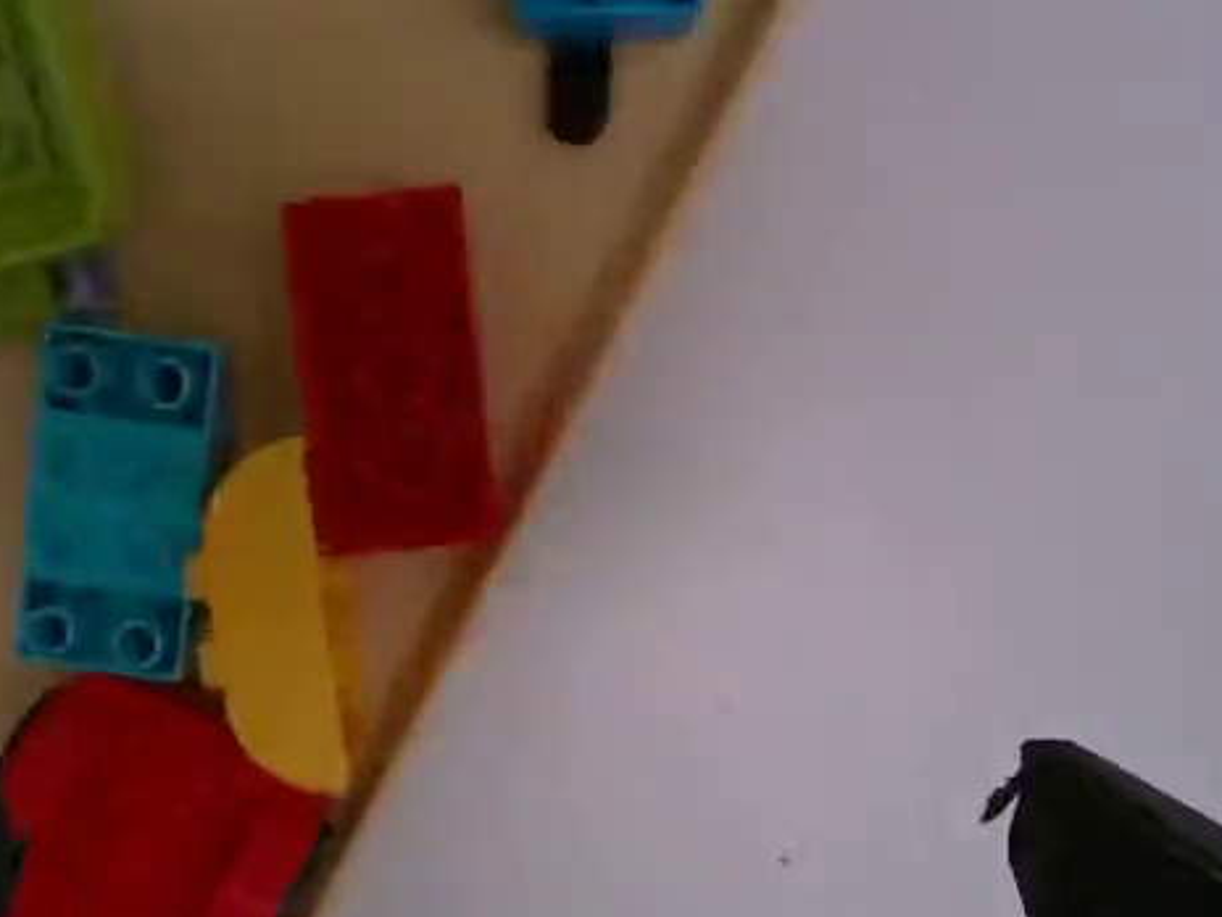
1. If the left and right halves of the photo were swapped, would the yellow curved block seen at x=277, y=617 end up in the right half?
Yes
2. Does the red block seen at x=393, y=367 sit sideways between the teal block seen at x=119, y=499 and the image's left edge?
No
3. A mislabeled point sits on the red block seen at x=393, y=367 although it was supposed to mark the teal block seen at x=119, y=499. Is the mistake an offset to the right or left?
Right
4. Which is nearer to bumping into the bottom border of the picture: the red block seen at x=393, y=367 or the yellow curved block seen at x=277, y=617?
The yellow curved block
